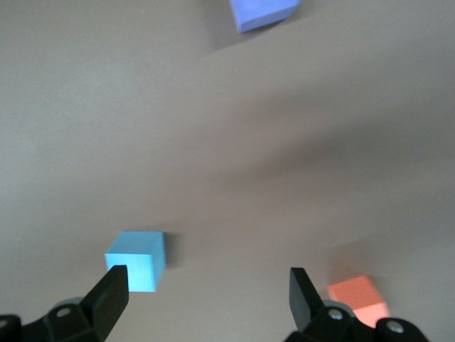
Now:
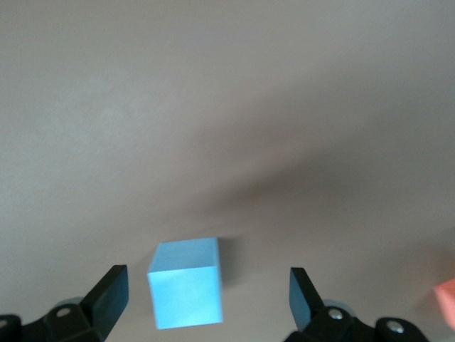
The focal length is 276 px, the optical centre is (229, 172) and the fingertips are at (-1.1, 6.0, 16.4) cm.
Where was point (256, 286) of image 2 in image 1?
[190, 269]
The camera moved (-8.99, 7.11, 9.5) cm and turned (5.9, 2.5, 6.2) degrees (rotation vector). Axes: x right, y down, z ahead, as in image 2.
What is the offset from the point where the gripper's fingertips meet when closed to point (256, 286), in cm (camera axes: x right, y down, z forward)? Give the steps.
Match in image 1: (190, 269)
Lens distortion: small
Corrected for the turn = (190, 269) rotated by (-5.9, -2.5, -6.2) degrees = (189, 308)
Parallax in x = 189 - 256 = -67 px
Pixels from centre = 189 - 229 = -40 px
Depth = (focal length * move right - pixels from centre * move ahead) / parallax = (276 * (-8.99) - (-40) * 9.5) / (-67) = (-2481.24 - (-380)) / (-67) = -2101.24 / (-67) = 31.4 cm
Right of the camera = (x - centre x) * depth / focal length = (256 - 229) * 31.4 / 276 = 3.1 cm
Down from the camera = (y - centre y) * depth / focal length = (286 - 172) * 31.4 / 276 = 13.0 cm
Offset = (right, down, depth) - fingertips = (3.1, 13.0, 31.4) - (-1.1, 6.0, 16.4) = (4.2, 7.0, 15.0) cm
If I closed now, would that point be between the fingertips? no
